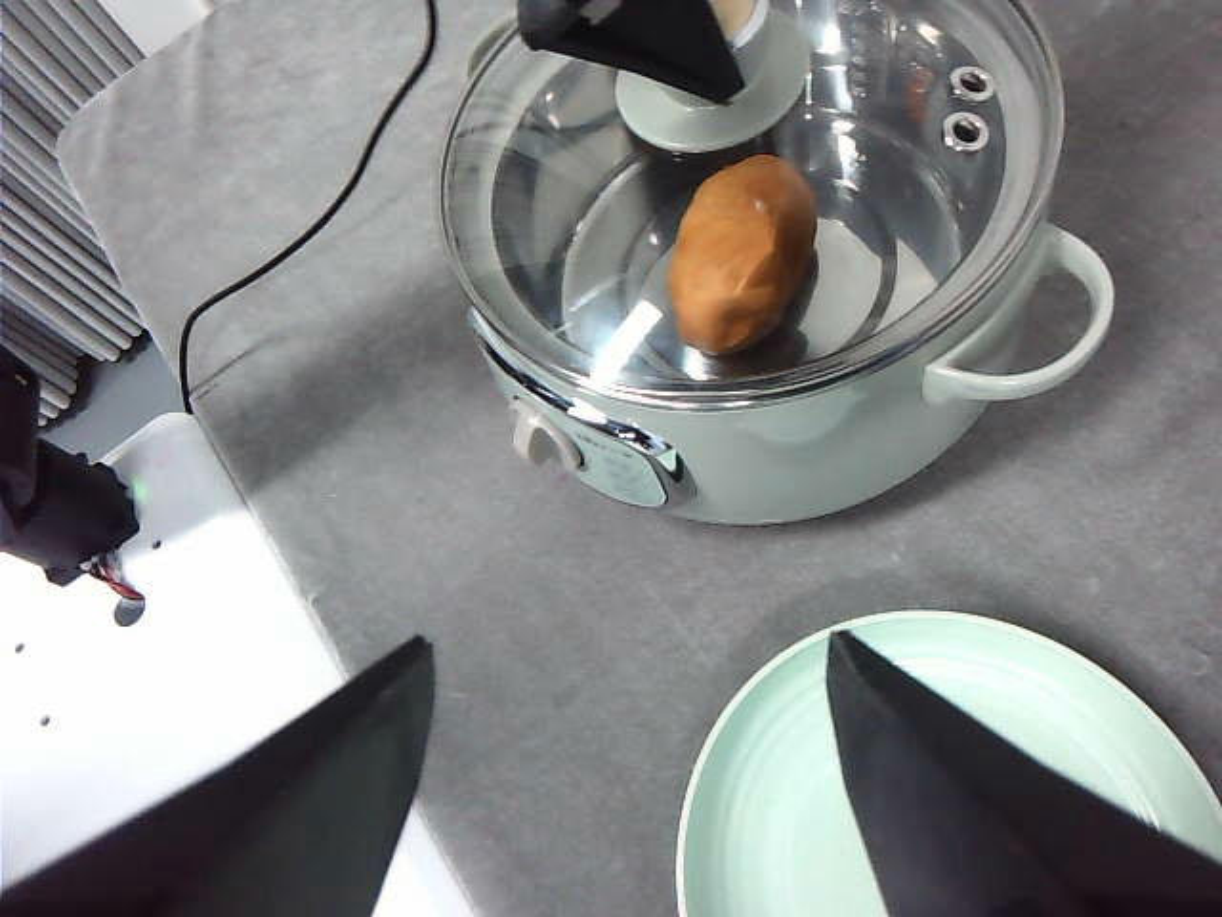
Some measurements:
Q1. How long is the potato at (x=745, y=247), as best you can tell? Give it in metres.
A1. 0.091

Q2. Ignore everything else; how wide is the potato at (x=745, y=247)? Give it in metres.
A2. 0.059

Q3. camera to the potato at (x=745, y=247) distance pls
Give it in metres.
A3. 0.360

